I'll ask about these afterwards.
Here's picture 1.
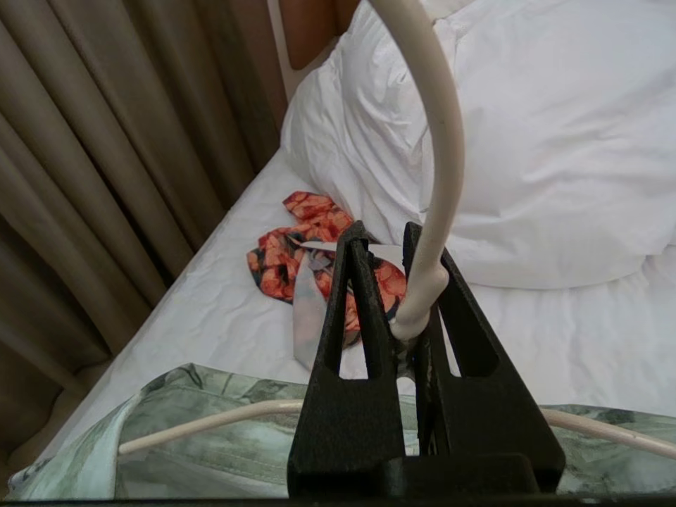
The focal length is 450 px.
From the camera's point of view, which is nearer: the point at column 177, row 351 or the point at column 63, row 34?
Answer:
the point at column 177, row 351
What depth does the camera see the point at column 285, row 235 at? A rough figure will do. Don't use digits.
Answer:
one thousand twenty millimetres
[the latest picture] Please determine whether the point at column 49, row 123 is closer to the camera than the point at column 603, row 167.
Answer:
no
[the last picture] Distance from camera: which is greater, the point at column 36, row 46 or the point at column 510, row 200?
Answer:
the point at column 36, row 46
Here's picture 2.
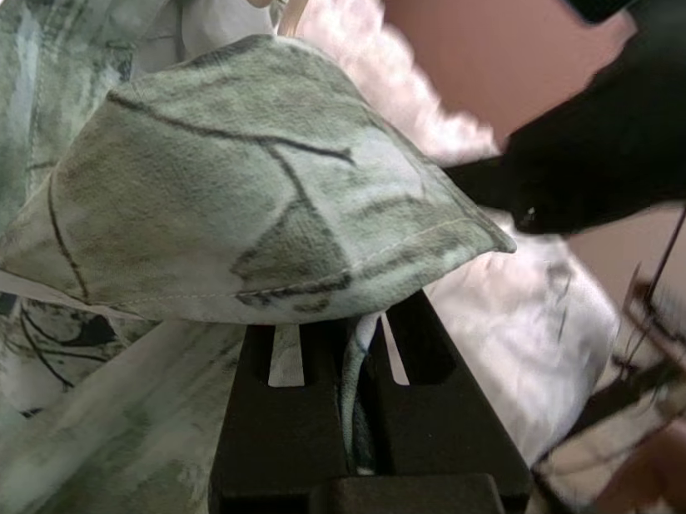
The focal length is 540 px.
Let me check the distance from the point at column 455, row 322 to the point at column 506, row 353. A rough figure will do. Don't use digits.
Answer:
one hundred fourteen millimetres
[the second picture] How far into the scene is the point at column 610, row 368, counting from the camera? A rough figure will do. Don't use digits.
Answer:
one thousand four hundred twelve millimetres
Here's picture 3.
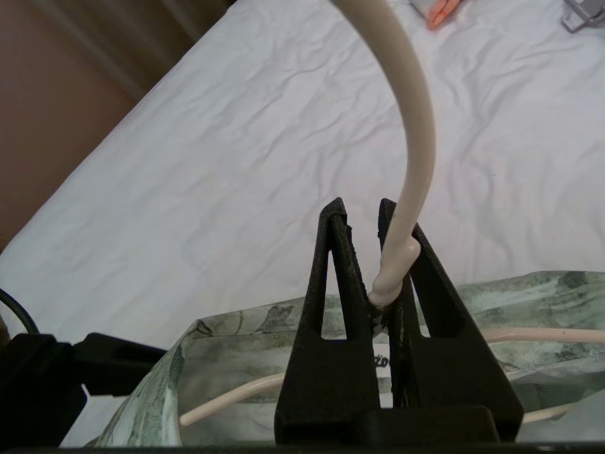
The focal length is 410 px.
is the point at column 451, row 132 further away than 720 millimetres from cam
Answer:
no
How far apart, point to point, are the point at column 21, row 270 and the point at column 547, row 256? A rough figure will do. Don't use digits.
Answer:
eight hundred thirty millimetres
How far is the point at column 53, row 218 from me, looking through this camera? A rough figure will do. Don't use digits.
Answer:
seven hundred seventy-eight millimetres
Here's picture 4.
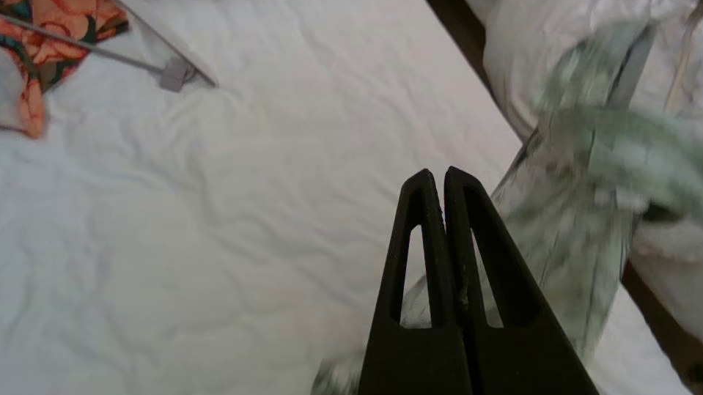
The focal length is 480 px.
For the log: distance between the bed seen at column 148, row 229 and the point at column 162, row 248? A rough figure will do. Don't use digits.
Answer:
thirty millimetres
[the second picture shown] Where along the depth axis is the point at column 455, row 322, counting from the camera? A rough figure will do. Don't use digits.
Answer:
one thousand sixty-six millimetres
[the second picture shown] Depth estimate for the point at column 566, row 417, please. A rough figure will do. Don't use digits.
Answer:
one thousand one hundred thirty-three millimetres
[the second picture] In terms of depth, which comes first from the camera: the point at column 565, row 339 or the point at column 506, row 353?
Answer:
the point at column 506, row 353
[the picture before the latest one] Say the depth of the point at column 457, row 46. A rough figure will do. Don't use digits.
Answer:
five hundred fifty-seven millimetres
